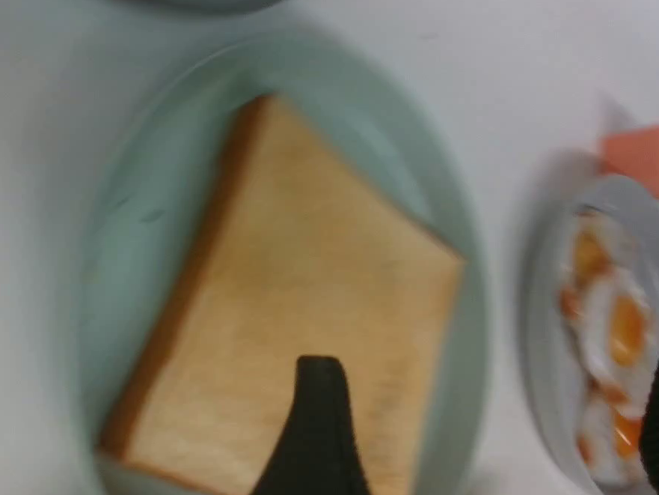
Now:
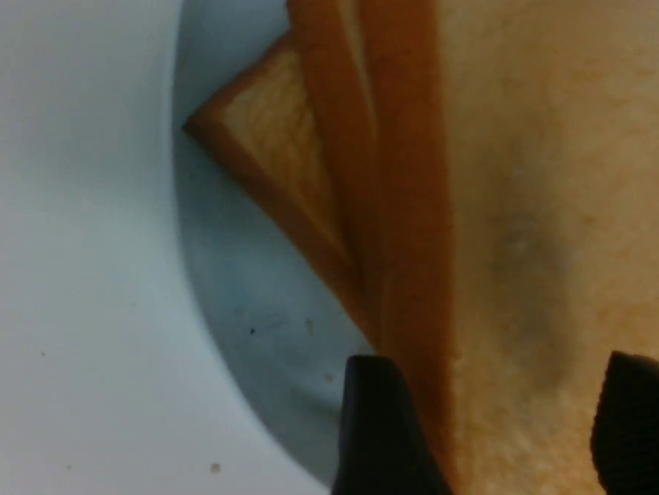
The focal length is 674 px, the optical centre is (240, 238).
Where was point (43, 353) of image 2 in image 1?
out of view
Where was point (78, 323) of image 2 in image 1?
out of view
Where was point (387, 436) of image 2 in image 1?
on the gripper
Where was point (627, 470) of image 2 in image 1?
on the gripper
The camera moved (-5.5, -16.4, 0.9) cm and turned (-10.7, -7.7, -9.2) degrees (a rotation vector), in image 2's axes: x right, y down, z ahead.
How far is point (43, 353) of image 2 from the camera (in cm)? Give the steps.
Same point in image 1: out of view, so can't triangulate
Estimated depth ≈ 13.4 cm
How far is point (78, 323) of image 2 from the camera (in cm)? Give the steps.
Same point in image 1: out of view, so can't triangulate
Estimated depth ≈ 13.8 cm
